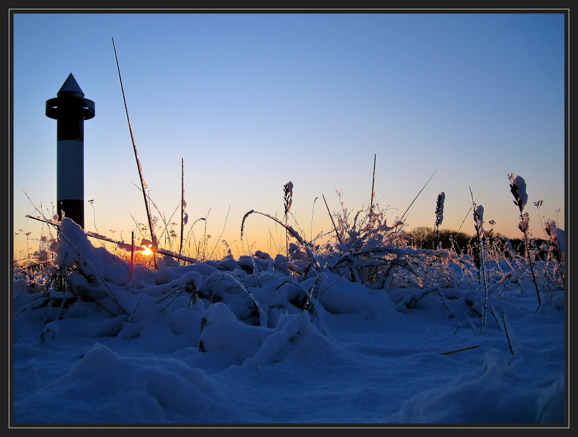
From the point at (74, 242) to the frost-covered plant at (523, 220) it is 1.7 m.
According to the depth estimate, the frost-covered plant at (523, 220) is 1.8 m from the camera.
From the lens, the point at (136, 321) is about 1.8 m away.
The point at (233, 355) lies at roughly 1.5 m from the camera.
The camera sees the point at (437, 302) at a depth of 2.2 m.
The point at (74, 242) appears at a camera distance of 1.9 m.
